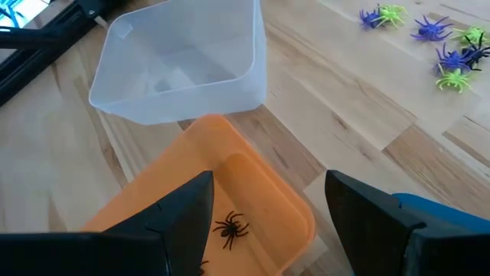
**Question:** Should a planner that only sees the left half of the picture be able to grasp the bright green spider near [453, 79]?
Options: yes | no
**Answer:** no

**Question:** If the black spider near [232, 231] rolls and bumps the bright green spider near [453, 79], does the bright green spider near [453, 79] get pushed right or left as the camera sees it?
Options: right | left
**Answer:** right

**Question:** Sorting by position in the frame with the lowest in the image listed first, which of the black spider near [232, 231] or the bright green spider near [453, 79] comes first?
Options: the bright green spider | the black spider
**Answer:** the black spider

